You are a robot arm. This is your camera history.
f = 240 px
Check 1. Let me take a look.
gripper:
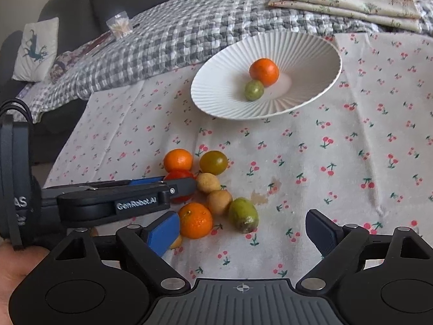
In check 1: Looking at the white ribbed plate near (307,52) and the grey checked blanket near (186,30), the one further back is the grey checked blanket.
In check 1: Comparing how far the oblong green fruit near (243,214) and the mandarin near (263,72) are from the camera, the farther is the mandarin.
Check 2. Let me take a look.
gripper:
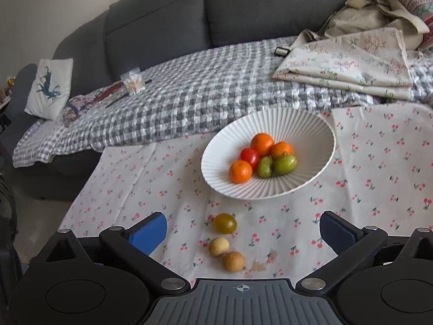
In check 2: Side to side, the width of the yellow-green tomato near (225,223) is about 1.2 inches.
